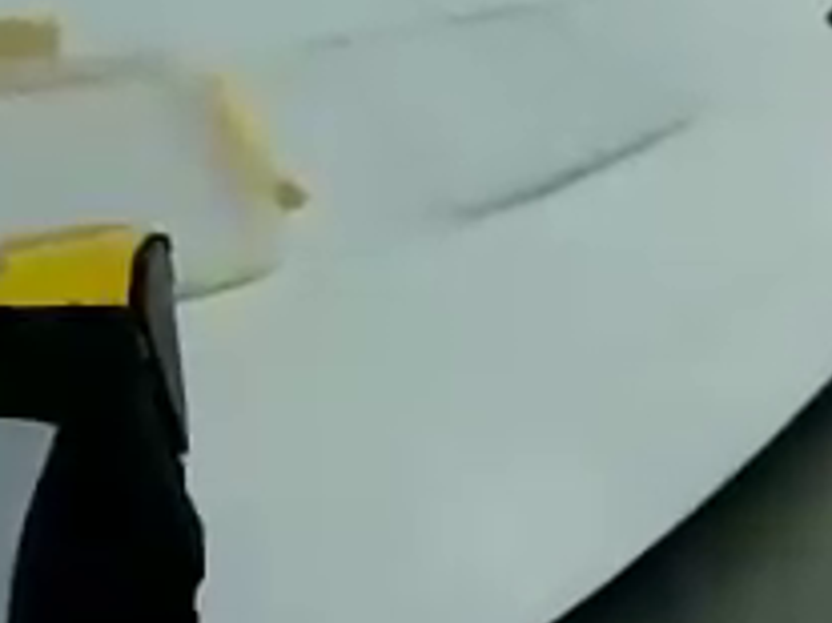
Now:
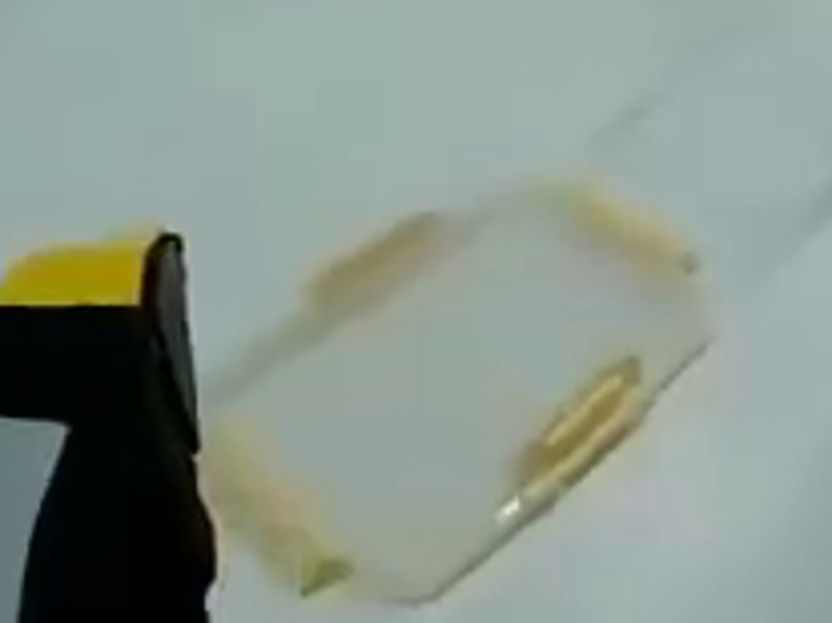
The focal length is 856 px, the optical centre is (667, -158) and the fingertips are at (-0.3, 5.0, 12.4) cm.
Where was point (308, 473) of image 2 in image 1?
out of view
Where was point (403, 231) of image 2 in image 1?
[24, 30]
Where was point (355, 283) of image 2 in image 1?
out of view
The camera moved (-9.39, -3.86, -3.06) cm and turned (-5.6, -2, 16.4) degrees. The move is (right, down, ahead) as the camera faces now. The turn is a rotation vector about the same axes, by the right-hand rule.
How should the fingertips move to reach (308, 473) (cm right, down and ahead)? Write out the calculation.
Same point in image 1: out of view, so can't triangulate
Depth: about 19.8 cm
Right of the camera: about -11.4 cm
Down from the camera: about 20.1 cm
Offset = (right, down, depth) - fingertips = (-11.4, 20.1, 19.8) - (-0.3, 5.0, 12.4) = (-11.1, 15.1, 7.4) cm
Between the fingers? no
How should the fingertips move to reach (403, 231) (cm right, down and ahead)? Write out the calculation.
Same point in image 1: (24, 30)
Lens distortion: too large to triangulate
Depth: about 27.3 cm
Right of the camera: about -9.4 cm
Down from the camera: about 13.9 cm
Offset = (right, down, depth) - fingertips = (-9.4, 13.9, 27.3) - (-0.3, 5.0, 12.4) = (-9.1, 8.9, 14.9) cm
Between the fingers? no
